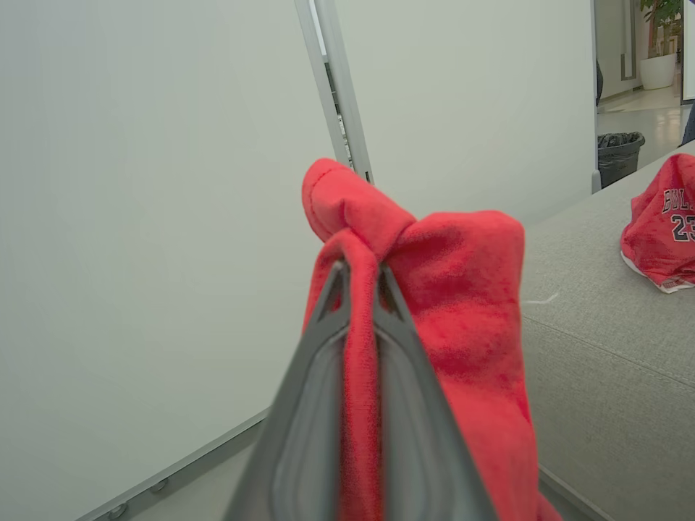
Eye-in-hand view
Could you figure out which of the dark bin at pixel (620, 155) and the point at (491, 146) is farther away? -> the dark bin at pixel (620, 155)
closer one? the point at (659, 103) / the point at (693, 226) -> the point at (693, 226)
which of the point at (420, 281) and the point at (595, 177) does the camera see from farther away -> the point at (595, 177)
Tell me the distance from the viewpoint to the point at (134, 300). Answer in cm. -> 61.7 cm
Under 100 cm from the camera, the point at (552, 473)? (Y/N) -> Y
